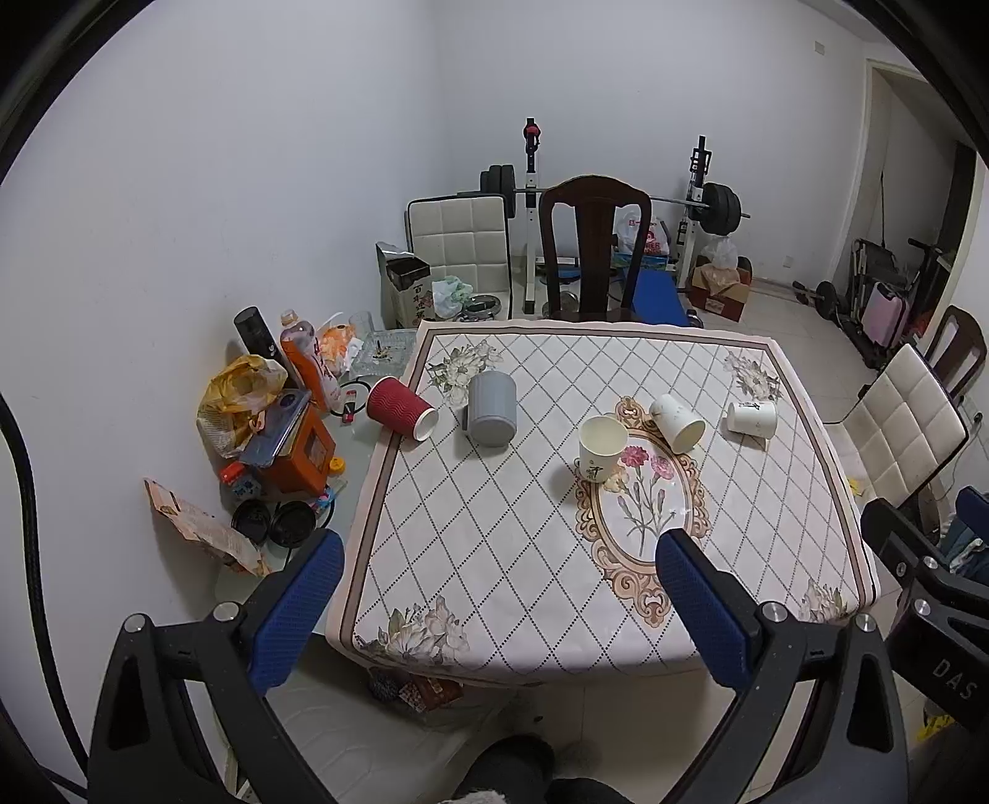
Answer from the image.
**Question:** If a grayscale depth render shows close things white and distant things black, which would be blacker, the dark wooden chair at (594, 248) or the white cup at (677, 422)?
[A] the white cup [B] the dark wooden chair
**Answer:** B

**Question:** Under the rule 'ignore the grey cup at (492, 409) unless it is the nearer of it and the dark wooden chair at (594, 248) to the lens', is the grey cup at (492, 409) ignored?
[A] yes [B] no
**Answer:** B

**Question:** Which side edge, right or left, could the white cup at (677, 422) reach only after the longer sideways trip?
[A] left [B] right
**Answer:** A

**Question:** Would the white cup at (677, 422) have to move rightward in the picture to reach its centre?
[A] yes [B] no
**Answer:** B

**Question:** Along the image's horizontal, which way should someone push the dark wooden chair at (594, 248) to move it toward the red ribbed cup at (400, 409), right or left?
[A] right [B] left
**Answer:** B

